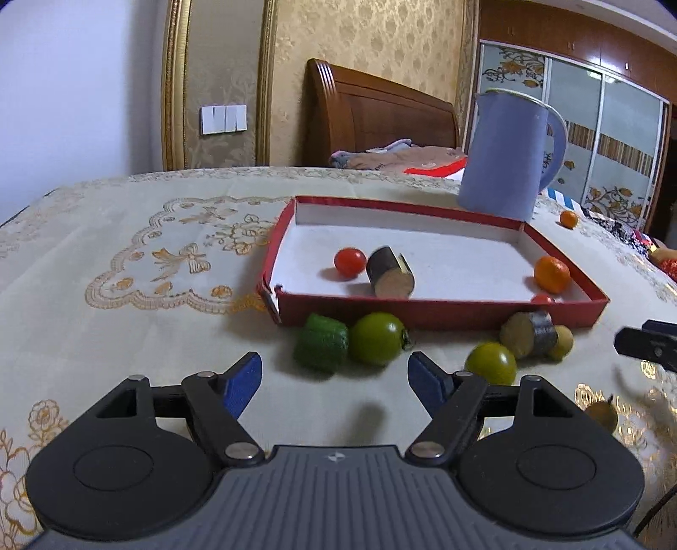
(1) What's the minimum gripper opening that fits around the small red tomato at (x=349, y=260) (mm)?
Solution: roughly 26 mm
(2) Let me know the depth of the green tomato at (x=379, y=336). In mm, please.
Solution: roughly 184 mm
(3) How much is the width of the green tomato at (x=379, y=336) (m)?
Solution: roughly 0.037 m
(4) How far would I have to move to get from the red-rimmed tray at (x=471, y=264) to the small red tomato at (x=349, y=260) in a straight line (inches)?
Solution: roughly 5.8 in
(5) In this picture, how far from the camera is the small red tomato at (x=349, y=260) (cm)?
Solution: roughly 27.4 cm
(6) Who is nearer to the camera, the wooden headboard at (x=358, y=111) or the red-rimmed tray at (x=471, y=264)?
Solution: the red-rimmed tray
